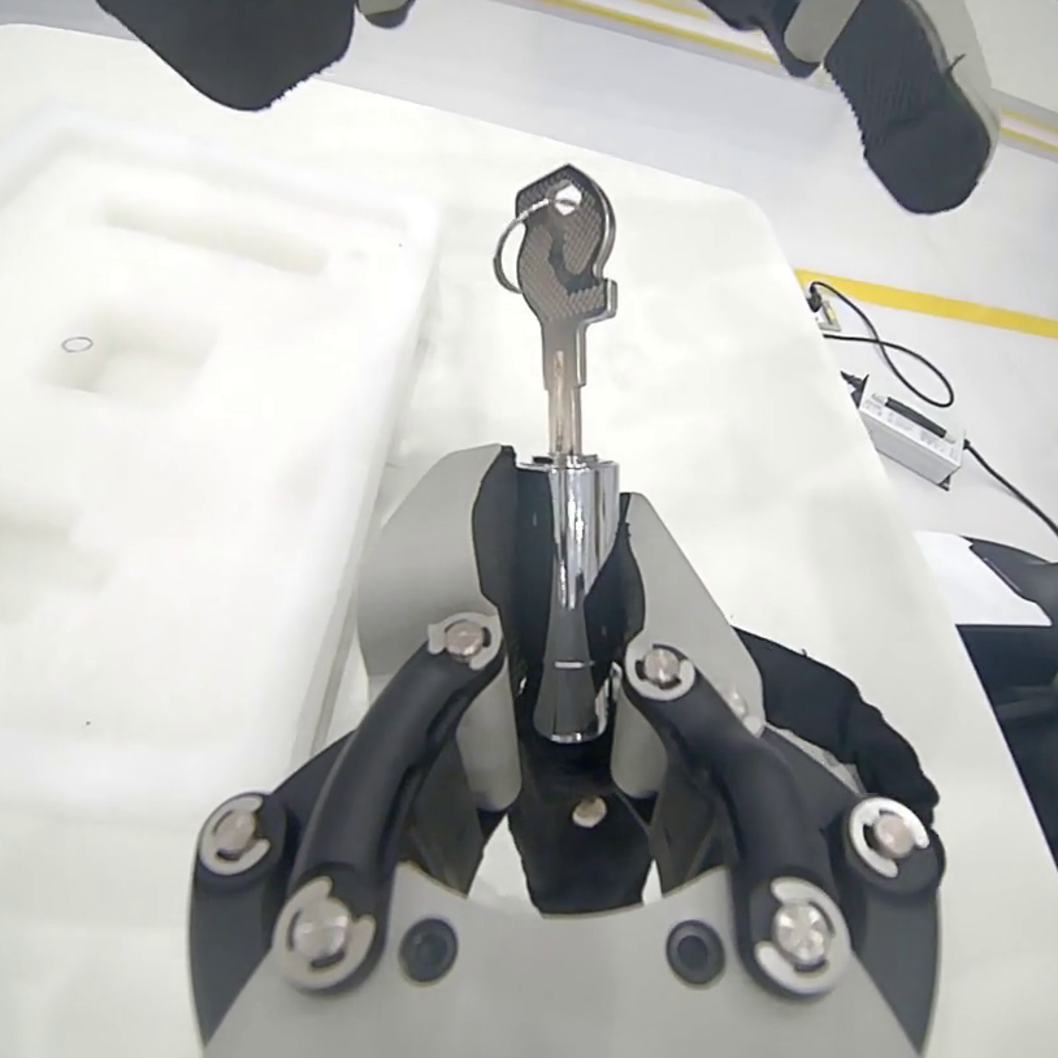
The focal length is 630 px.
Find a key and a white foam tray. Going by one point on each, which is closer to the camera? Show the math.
Key: at (568, 232), depth ≈ 11.7 cm
White foam tray: at (82, 437), depth ≈ 20.9 cm
Depths: 11.7 < 20.9
Closer: key
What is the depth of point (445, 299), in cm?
35.8
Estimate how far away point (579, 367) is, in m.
0.121
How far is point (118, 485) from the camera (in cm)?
20.4
